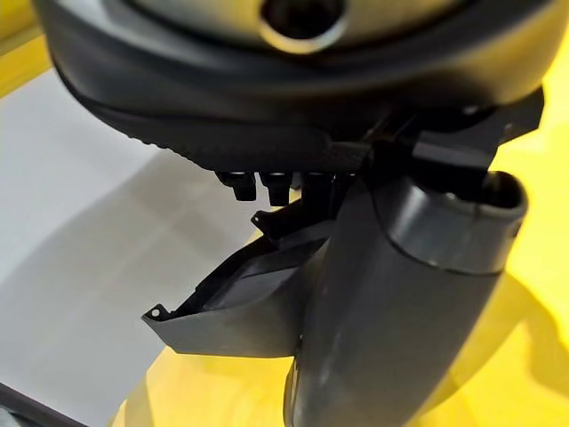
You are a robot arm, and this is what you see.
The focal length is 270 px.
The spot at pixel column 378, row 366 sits 70 mm from the camera.
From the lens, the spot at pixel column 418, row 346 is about 65 mm away.
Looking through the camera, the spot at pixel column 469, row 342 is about 147 mm away.
